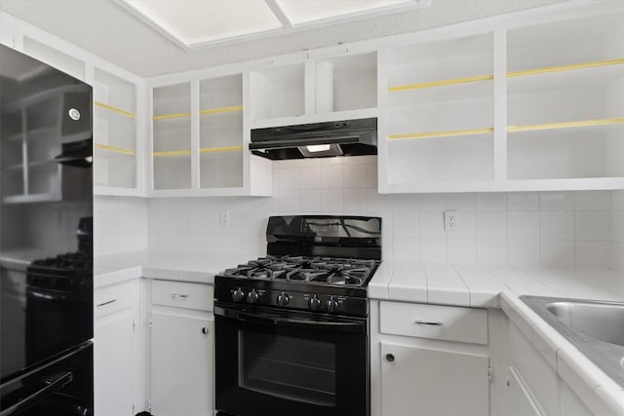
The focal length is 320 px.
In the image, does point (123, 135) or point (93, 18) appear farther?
point (123, 135)

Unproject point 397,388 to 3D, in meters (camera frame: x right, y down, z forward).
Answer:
(0.38, 0.79, 1.40)

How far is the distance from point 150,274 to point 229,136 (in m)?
1.02

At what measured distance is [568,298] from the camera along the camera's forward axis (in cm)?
119

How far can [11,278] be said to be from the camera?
961 millimetres

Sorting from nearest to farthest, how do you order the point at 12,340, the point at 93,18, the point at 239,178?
the point at 12,340 → the point at 93,18 → the point at 239,178

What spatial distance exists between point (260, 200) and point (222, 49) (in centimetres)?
100

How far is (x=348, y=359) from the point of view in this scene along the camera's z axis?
4.60 ft

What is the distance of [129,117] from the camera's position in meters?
2.25

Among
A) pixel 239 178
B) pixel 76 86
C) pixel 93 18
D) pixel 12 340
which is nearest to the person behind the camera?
pixel 12 340

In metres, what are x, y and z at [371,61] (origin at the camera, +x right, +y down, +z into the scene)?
(0.36, -0.87, 1.88)

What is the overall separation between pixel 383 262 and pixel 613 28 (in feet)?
5.40

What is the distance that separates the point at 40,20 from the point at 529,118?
2.61 metres

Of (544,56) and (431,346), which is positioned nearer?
(431,346)

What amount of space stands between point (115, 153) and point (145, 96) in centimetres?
46

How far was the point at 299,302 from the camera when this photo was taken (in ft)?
4.82

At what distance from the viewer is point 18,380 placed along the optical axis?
98cm

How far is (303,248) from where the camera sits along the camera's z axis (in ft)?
6.94

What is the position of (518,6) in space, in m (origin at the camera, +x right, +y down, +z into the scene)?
(0.98, -0.96, 1.51)

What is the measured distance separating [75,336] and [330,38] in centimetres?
182

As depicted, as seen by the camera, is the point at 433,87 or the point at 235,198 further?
the point at 235,198

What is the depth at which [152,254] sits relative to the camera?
7.64ft

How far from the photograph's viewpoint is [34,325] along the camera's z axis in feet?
3.39
